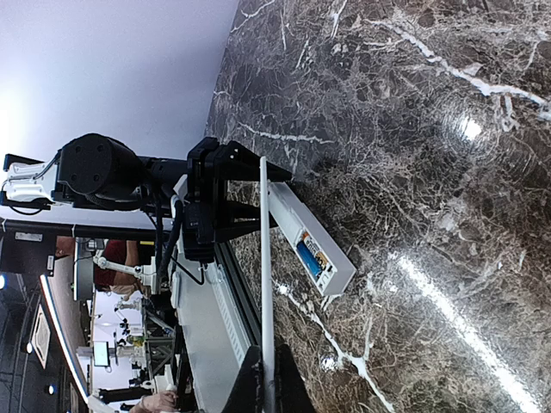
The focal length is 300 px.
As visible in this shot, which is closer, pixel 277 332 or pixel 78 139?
pixel 78 139

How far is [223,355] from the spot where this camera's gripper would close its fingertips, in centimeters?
46.8

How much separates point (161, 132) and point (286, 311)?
62.4cm

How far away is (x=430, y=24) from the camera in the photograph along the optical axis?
0.161 metres

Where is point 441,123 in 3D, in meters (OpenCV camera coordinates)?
(0.110, -0.053, 0.160)

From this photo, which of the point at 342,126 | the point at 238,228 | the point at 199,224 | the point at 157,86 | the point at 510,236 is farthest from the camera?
the point at 157,86

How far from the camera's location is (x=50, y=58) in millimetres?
540

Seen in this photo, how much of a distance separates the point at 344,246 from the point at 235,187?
11.32 inches

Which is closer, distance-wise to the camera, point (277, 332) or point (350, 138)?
point (350, 138)

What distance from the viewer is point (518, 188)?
11.4 centimetres

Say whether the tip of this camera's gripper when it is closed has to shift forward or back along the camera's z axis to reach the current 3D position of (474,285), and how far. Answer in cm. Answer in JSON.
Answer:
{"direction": "forward", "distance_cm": 4.0}

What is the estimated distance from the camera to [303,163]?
307mm

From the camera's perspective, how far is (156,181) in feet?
0.968

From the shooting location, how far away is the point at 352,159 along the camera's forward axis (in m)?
0.238

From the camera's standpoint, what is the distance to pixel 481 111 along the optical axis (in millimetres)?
133

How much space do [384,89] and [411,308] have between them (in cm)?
16.2

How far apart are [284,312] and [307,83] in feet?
0.852

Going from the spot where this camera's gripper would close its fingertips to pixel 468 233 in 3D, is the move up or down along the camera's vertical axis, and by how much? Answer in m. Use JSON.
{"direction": "up", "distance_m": 0.037}

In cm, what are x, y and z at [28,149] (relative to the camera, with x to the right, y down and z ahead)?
(-67.0, -16.3, 63.0)

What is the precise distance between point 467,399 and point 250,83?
1.643 ft

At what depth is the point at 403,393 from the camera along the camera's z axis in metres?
0.162

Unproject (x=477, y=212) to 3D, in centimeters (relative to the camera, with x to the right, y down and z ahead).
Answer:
(11.7, 0.3, 13.6)

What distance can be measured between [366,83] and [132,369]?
149.69 inches

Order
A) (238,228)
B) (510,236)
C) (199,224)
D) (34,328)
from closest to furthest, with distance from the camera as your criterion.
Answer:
(510,236)
(199,224)
(238,228)
(34,328)

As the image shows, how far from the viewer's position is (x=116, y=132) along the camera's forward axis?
27.94 inches

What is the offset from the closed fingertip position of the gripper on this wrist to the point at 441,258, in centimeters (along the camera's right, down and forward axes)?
(10.5, -2.1, 6.3)

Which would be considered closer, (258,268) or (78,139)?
(78,139)
